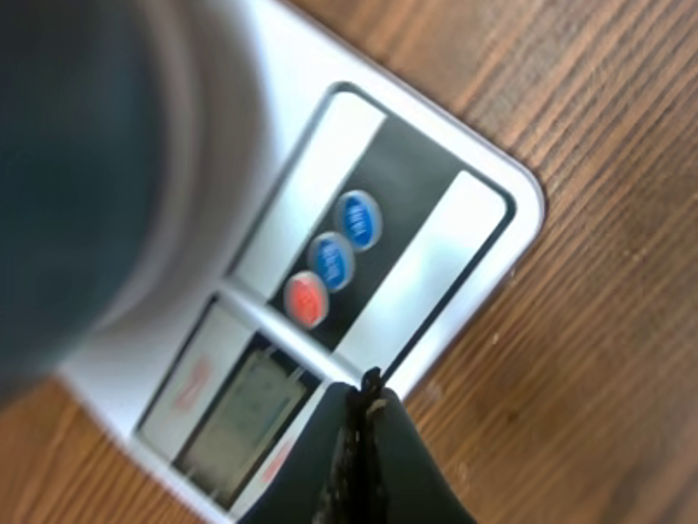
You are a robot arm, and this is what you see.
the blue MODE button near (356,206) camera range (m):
0.148
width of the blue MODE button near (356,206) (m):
0.015
